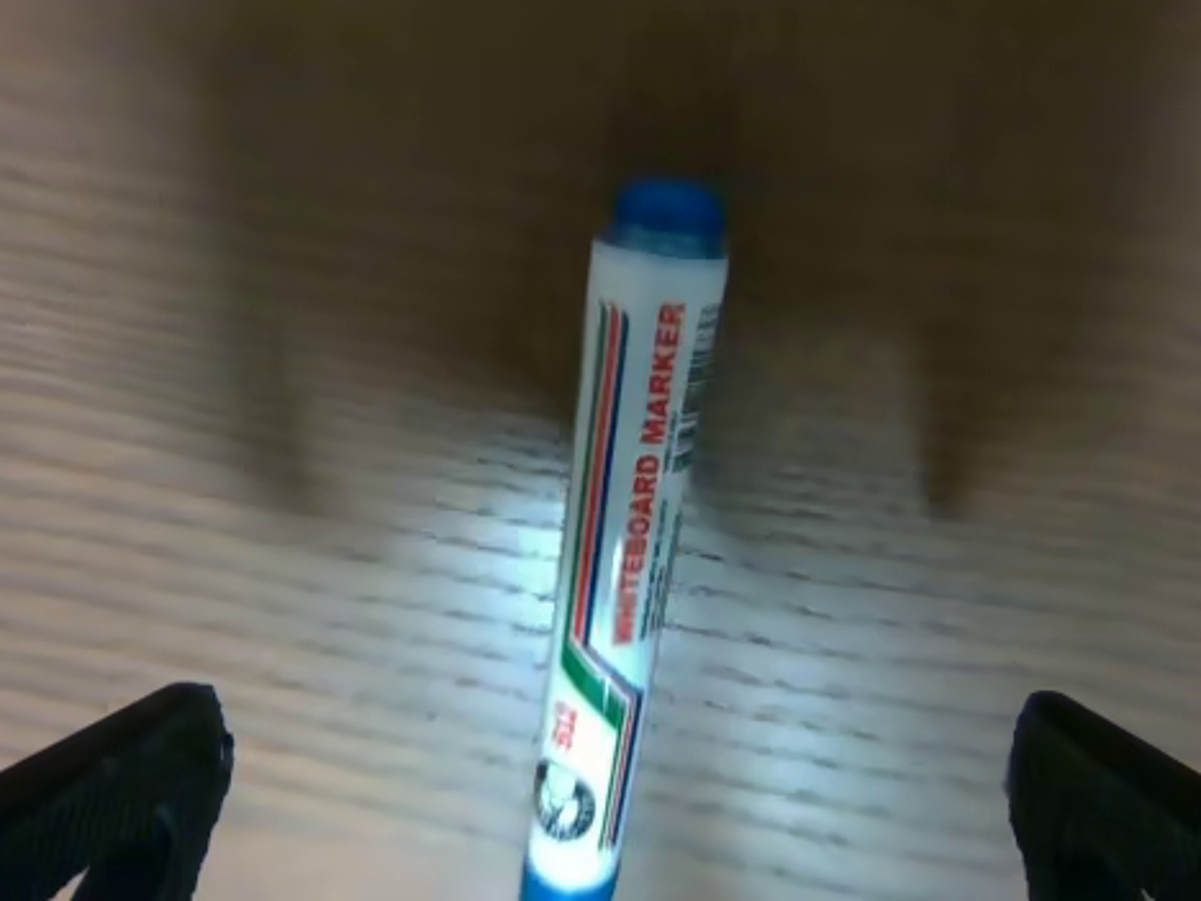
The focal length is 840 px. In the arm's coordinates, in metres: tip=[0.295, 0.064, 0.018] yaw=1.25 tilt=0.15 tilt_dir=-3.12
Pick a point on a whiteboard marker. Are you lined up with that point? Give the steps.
Whiteboard marker: pixel (622, 568)
Spot straight below the gripper: (608, 651)
Error right in the picture: about 0.002 m
Error up in the picture: about 0.012 m
Picture right, in the arm's axes = (cos(yaw), sin(yaw)) = (cos(1.25), sin(1.25)) = (0.315, 0.949)
Picture up, in the arm's axes = (-sin(yaw), cos(yaw)) = (-0.949, 0.315)
Move = error right * picture right + error up * picture up = 0.002 * (0.315, 0.949) + 0.012 * (-0.949, 0.315) = (-0.011, 0.006) m
Target = tip + move = (0.295, 0.064) + (-0.011, 0.006) = (0.284, 0.070) m
Length of the move = sqrt((-0.011)^2 + 0.006^2) = 0.013 m
Lined up (within 0.02 m)? 0.013 < 0.02, so yes
